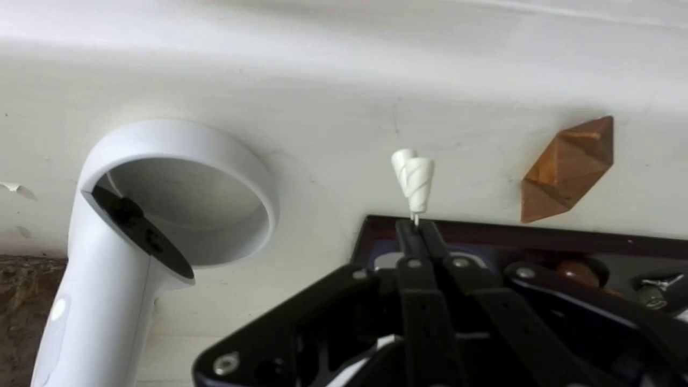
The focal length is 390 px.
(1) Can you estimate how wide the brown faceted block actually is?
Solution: The brown faceted block: about 0.030 meters.
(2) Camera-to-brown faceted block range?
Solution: Somewhere near 0.198 meters.
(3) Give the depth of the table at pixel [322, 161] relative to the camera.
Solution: Around 0.205 meters.
